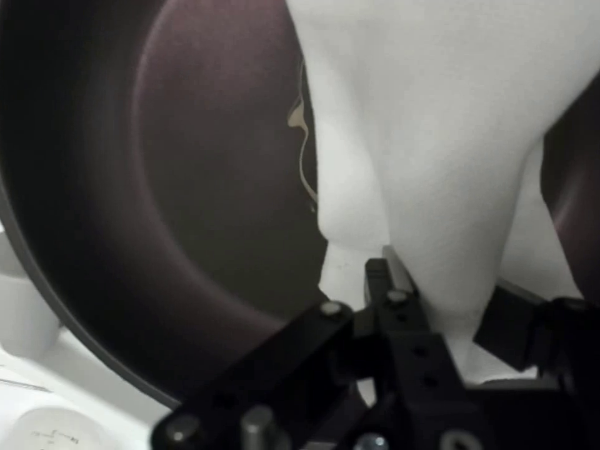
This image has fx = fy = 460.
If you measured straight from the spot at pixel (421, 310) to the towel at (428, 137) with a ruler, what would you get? About 46 millimetres
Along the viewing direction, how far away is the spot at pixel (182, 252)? About 265 millimetres
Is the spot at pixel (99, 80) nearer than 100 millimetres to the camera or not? No
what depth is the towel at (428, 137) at About 123 millimetres
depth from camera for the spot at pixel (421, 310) About 117 millimetres
